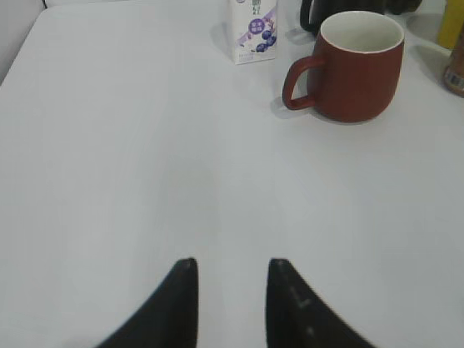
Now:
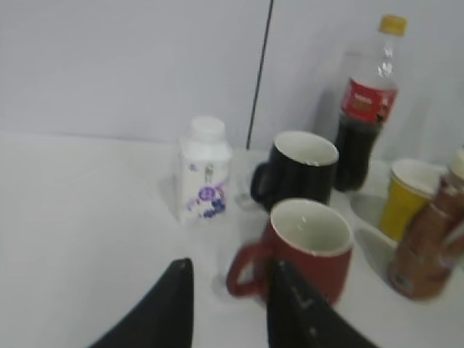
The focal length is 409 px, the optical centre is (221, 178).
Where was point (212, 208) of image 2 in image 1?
[263, 41]
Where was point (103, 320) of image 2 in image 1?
[181, 140]
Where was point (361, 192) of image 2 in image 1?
[417, 12]
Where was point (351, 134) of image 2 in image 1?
out of view
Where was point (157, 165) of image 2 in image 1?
[205, 15]
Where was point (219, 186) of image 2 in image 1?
[268, 17]
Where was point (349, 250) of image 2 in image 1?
[401, 45]
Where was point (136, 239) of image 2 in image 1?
[196, 79]
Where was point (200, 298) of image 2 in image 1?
[261, 118]
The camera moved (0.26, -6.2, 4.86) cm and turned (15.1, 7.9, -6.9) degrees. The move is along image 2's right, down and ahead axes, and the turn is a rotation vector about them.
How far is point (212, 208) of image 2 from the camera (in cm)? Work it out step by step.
Same point in image 1: (263, 41)
Lens distortion: small
Corrected for the turn = (263, 41) rotated by (-15.1, -7.9, 6.9) degrees = (215, 156)
Parallax in y = 156 - 208 = -52 px
Pixels from centre = 156 - 178 = -22 px
Depth = (focal length · move down - pixels from centre · move ahead) / parallax = (409 · (-6.2) - (-22) · 4.86) / (-52) = (-2535.8 - (-106.92)) / (-52) = -2428.88 / (-52) = 46.7 cm
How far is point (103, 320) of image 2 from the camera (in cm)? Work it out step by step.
Same point in image 1: (181, 140)
Lens distortion: small
Corrected for the turn = (181, 140) rotated by (-15.1, -7.9, 6.9) degrees = (121, 241)
Parallax in y = 241 - 320 = -79 px
Pixels from centre = 241 - 178 = 63 px
Depth = (focal length · move down - pixels from centre · move ahead) / parallax = (409 · (-6.2) - 63 · 4.86) / (-79) = (-2535.8 - 306.18) / (-79) = -2841.98 / (-79) = 36.0 cm
